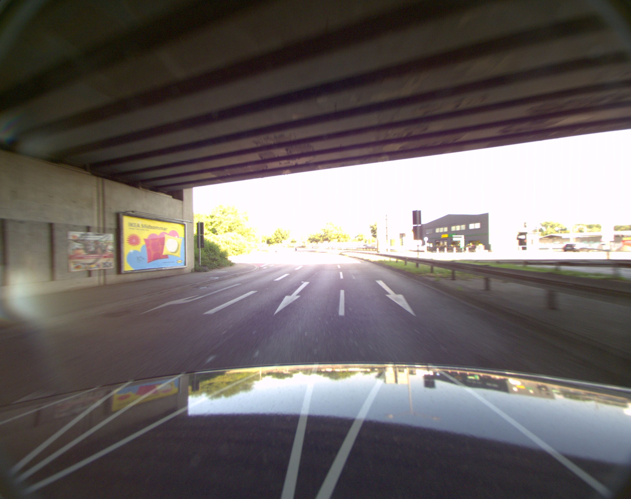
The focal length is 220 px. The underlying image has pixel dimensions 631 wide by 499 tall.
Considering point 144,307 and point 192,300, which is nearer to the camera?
point 144,307

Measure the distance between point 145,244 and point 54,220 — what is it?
337cm

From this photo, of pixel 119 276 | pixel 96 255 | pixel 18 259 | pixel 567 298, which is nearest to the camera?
pixel 567 298

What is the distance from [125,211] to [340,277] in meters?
10.8

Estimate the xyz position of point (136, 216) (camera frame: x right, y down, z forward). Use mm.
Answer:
(-8327, -1631, 10244)

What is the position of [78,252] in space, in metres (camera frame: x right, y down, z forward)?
(-8.98, 0.02, 8.36)

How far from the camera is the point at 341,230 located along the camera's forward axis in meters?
55.0

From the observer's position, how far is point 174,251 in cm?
1267

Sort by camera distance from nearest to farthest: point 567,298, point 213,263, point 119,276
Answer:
point 567,298, point 119,276, point 213,263

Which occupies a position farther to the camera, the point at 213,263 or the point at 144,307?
the point at 213,263

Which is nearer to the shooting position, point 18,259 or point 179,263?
point 18,259

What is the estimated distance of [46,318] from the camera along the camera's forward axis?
543cm

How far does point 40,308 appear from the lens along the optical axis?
20.8 ft

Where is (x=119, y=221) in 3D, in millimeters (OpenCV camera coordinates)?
(-8644, -1344, 9733)

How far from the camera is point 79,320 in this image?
5.59 meters

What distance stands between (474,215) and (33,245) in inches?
2156

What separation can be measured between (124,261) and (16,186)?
3.99m

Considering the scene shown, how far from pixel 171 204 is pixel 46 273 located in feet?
20.6

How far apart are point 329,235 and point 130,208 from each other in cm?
5784

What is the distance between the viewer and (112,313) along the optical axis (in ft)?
20.8

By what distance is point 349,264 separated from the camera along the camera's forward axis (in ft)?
68.1

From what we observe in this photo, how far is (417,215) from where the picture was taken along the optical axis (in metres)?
13.2

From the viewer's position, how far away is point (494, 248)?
40.2 m
